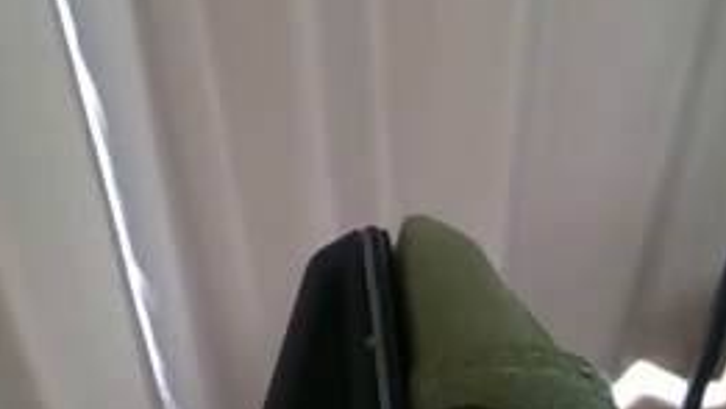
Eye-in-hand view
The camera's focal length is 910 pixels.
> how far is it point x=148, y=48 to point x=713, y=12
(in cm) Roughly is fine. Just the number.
57
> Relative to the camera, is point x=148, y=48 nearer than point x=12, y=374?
Yes.
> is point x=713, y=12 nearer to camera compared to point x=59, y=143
No.
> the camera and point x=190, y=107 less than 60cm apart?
No.
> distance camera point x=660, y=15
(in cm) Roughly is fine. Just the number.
93
